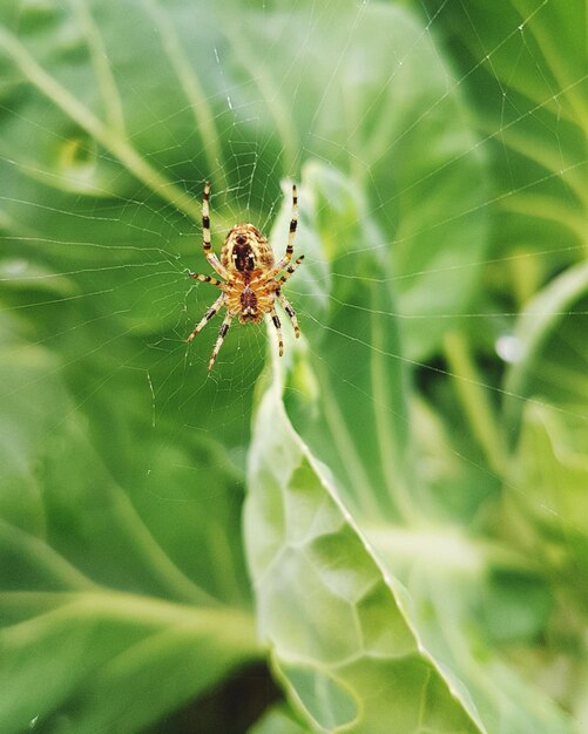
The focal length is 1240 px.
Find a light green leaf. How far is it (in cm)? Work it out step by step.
Location: (333, 600)
Endpoints: (259, 403), (397, 731)
Span in the image = sqrt((397 - 259)**2 + (731 - 403)**2) = 356 px
Actual span ~ 5.0 cm
Depth = focal length * actual span / span in the image = 1240 * 5.0 / 356 = 17.4 cm
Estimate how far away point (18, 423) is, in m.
0.22
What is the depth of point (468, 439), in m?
0.23
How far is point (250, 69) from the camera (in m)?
0.21
